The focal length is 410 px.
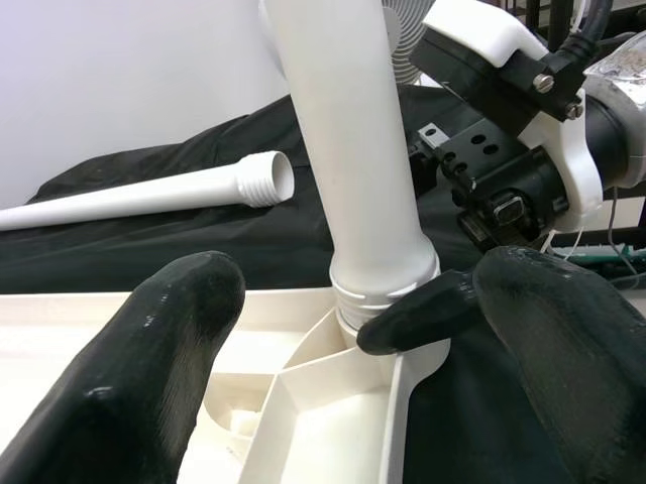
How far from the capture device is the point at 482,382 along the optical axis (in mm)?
203

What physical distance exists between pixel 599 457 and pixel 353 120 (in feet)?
0.405

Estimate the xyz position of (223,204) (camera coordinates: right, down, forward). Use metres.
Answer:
(-0.105, -0.041, 0.421)

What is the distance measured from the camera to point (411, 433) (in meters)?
0.195

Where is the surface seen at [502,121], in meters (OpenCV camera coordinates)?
(0.065, -0.045, 0.150)

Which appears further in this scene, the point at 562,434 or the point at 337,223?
the point at 337,223

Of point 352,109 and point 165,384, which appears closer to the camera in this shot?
point 165,384

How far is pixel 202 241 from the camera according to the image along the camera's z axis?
1.122ft

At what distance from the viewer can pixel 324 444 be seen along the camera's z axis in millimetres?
181

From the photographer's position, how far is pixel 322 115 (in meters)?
0.154

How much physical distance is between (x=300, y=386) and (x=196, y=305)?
0.133 meters

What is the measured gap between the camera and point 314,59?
0.144 meters

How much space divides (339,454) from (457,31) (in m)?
0.173

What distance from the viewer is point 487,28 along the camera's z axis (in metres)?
0.137

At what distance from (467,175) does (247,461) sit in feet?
0.486

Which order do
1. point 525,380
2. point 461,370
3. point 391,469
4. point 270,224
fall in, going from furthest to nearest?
point 270,224, point 461,370, point 391,469, point 525,380

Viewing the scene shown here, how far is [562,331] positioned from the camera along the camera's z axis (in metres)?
0.068

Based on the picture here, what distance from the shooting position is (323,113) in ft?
0.504

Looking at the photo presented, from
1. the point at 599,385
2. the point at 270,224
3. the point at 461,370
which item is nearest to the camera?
the point at 599,385

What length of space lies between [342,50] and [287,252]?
20.6cm

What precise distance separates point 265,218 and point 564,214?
25.5cm

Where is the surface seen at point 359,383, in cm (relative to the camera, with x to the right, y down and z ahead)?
(1.6, 6.6, 19.3)

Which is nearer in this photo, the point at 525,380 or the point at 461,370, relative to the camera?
the point at 525,380
